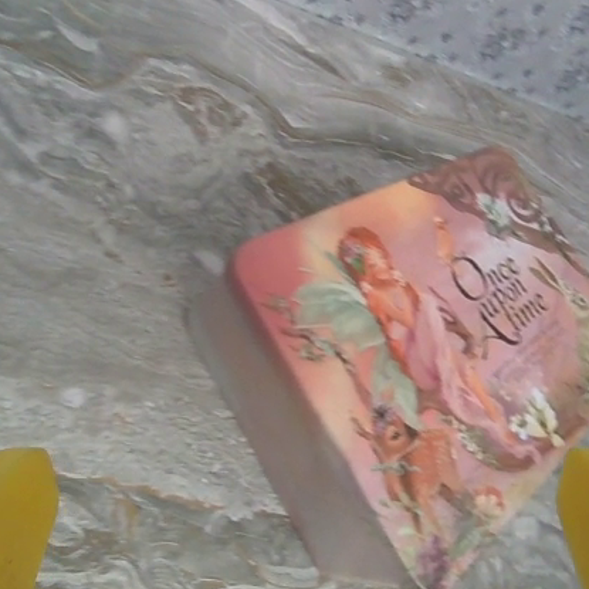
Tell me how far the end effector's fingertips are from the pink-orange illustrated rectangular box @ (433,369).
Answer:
About 8.1 in straight-line.
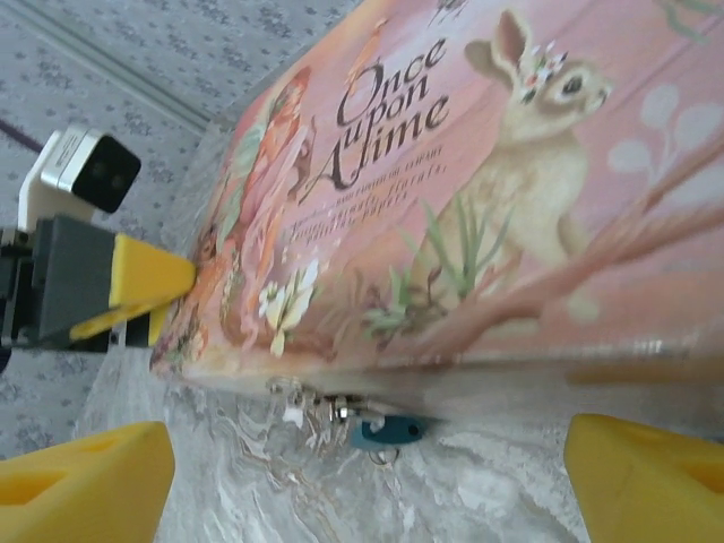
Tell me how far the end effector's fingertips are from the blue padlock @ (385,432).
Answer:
About 3.4 in straight-line.
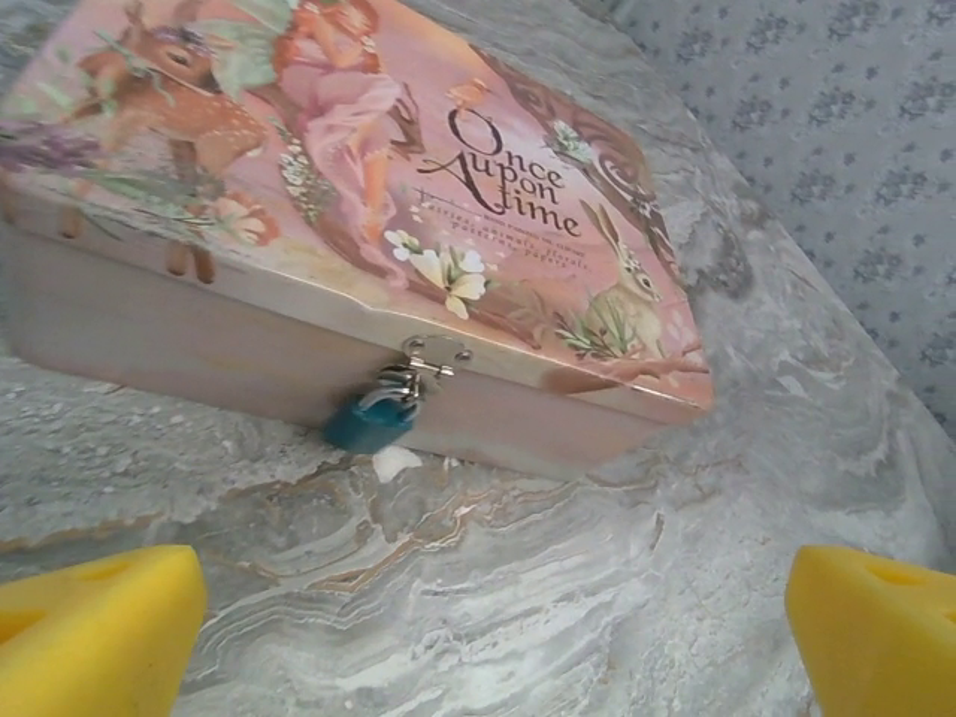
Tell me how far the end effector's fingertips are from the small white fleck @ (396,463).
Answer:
About 6.1 in straight-line.
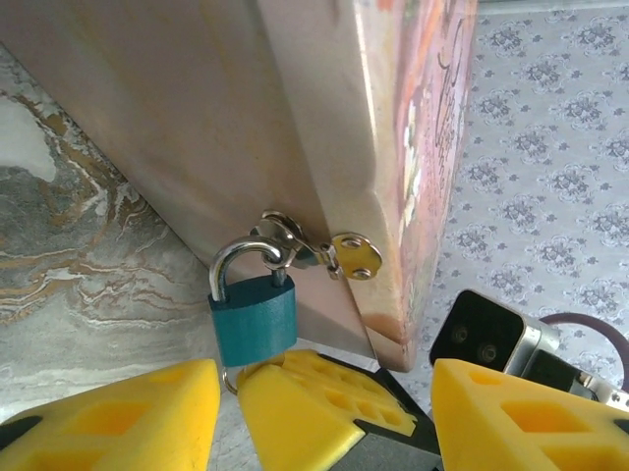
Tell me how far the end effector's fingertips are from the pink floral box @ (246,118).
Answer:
About 2.5 in straight-line.
